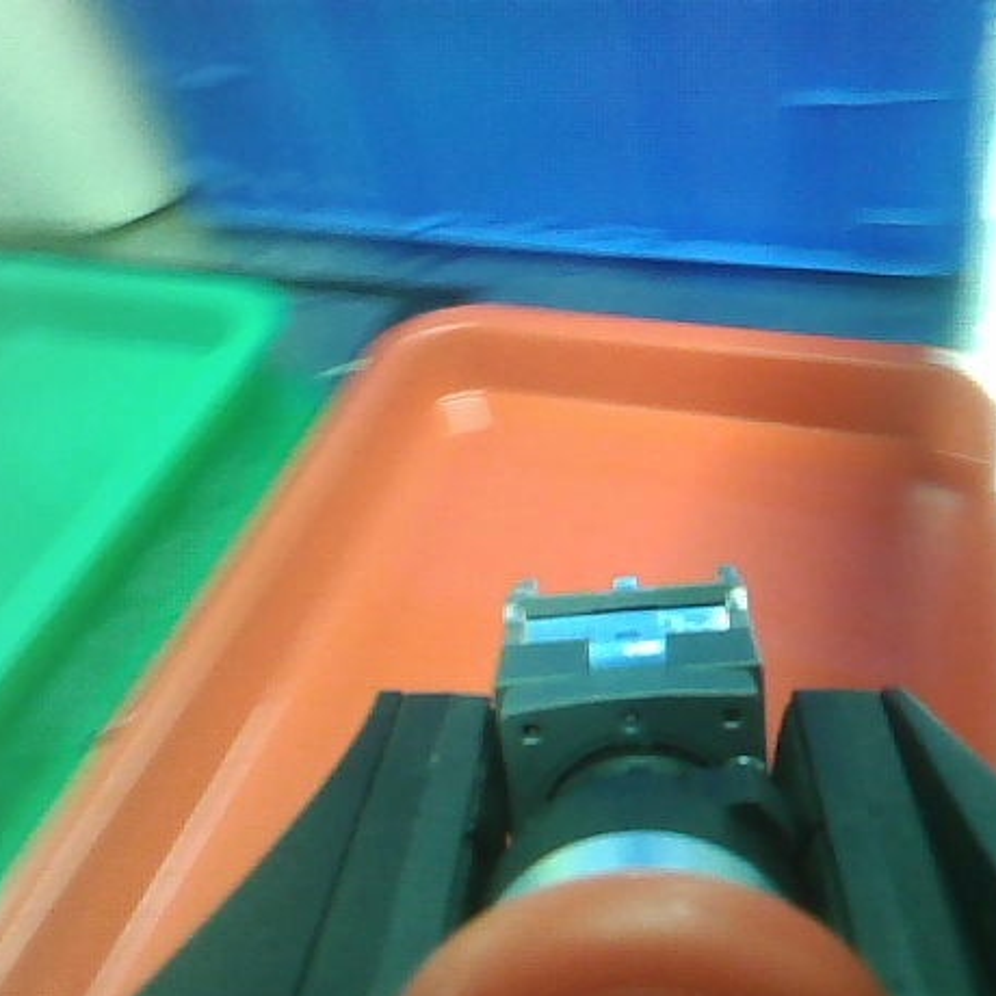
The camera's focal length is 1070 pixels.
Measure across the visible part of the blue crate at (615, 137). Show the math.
Real size: about 39.3 cm
Edges: (178, 137), (975, 137)
Size in pixels = 975 - 178 = 797 px
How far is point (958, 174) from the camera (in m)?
0.451
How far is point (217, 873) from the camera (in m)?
0.320
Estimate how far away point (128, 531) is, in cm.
39.9
